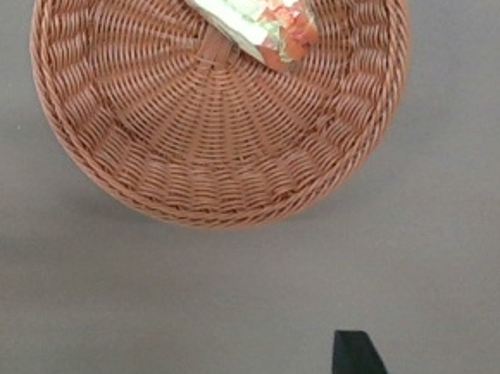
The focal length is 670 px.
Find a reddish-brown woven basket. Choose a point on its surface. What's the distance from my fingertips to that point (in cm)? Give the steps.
Where the fingertips would meet: pixel (141, 340), depth ≈ 16.3 cm
Reddish-brown woven basket: pixel (199, 135), depth ≈ 57.7 cm
Ahead = object depth - fingertip depth = 57.7 - 16.3 = 41.4 cm
Right of the fingertips ≈ 1.9 cm
Down from the fingertips ≈ -4.5 cm
Distance = sqrt(ahead^2 + right^2 + down^2) = sqrt(41.4^2 + 1.9^2 + (-4.5)^2) = 41.7 cm
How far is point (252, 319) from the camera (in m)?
0.633
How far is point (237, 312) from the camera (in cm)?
63.1
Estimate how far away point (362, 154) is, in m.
0.533
